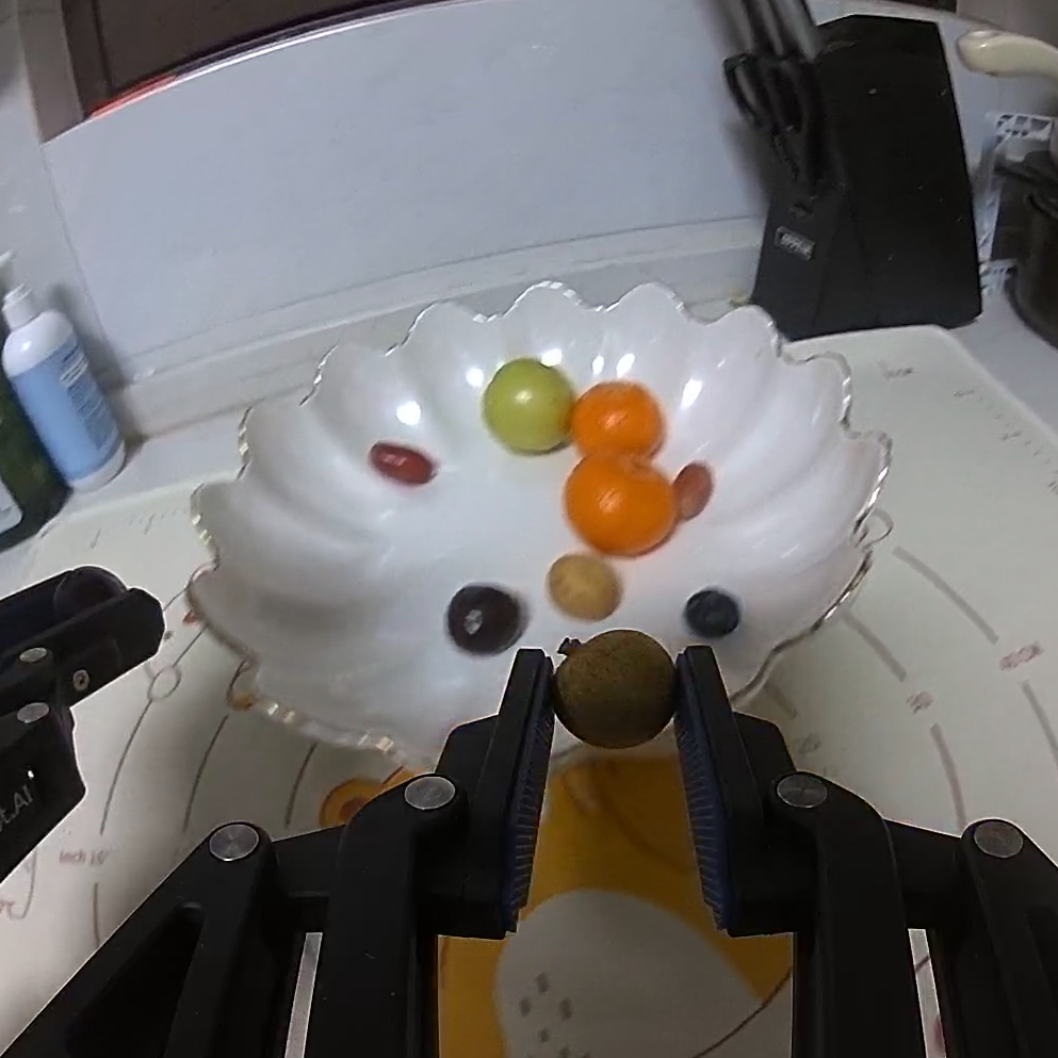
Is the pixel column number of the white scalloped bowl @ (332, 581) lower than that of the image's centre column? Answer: yes
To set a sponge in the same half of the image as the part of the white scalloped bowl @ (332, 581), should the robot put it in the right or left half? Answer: left
